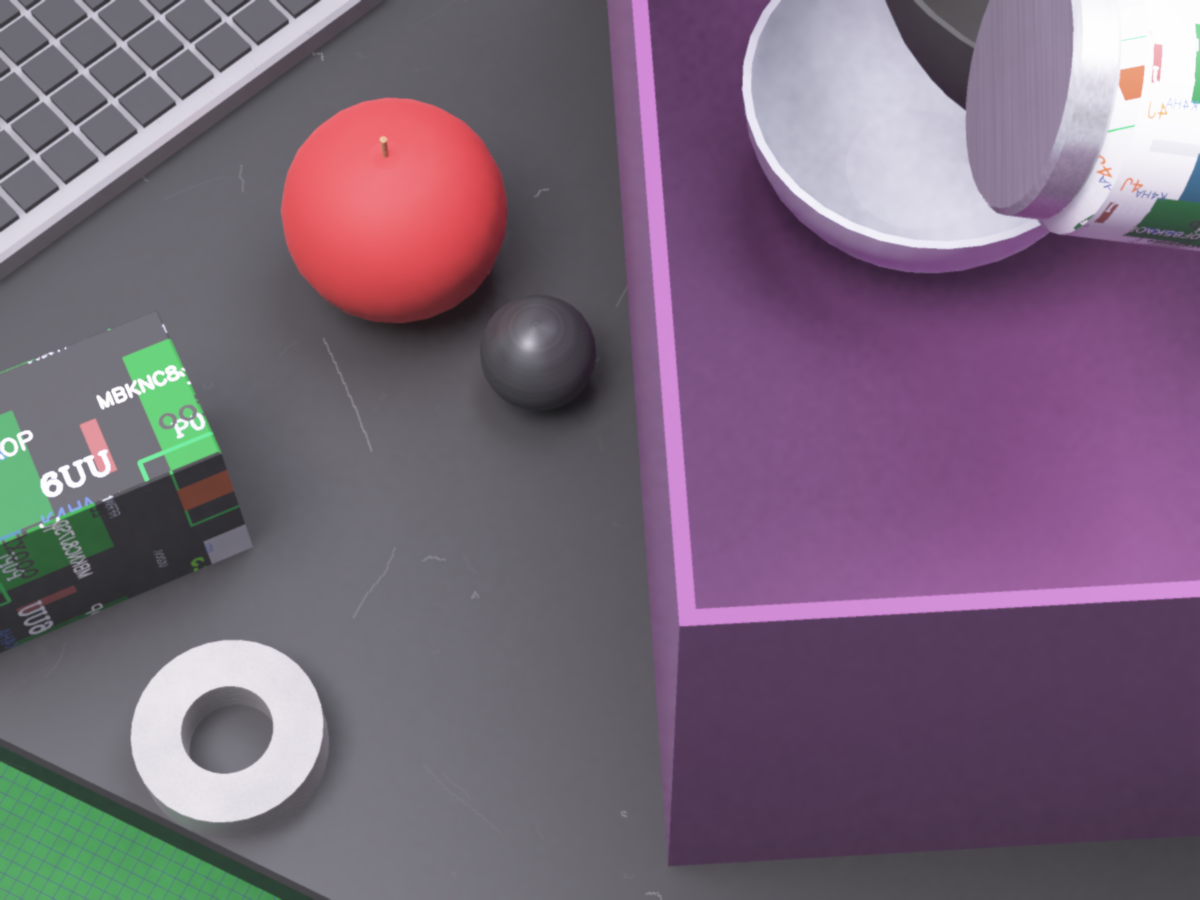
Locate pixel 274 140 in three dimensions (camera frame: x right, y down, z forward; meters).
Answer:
(-0.128, -0.122, 0.990)

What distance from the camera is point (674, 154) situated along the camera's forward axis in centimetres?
98.1

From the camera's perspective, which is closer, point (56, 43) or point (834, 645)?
point (834, 645)

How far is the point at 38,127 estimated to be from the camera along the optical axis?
973mm

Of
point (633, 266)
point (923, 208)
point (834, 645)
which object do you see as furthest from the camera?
point (923, 208)

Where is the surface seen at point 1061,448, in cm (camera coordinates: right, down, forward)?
(17.0, -0.1, 92.3)

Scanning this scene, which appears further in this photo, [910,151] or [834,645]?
[910,151]

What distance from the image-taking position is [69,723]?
0.884 metres

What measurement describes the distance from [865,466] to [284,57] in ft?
0.933

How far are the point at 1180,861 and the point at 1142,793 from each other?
5.6 cm

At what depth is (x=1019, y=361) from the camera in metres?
0.939

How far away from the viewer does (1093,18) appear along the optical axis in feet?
2.340

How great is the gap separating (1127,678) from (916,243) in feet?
0.743

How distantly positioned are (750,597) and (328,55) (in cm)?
28.8

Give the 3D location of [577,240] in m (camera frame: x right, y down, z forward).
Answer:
(-0.009, -0.081, 0.968)

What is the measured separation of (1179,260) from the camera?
3.142 ft

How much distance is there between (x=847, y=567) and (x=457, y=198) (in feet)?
0.633

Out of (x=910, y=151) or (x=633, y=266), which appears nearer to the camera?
(x=633, y=266)

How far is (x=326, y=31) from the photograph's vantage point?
39.44 inches

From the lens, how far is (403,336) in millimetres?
950

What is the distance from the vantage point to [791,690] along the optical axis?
0.710 m

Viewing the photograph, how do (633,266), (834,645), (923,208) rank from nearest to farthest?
1. (834,645)
2. (633,266)
3. (923,208)

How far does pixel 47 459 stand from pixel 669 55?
0.312 metres
